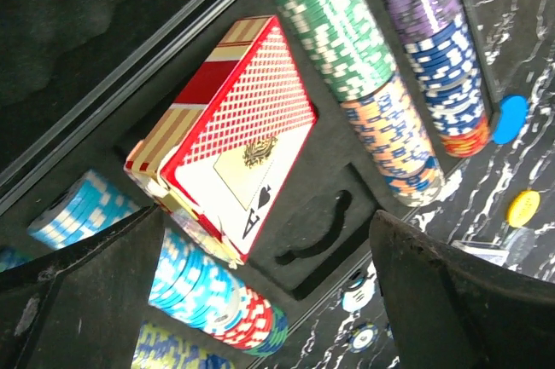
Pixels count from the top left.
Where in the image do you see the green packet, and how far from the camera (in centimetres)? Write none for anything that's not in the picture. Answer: none
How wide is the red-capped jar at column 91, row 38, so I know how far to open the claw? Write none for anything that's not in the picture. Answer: none
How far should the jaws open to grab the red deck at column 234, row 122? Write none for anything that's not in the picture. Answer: 6.3 cm
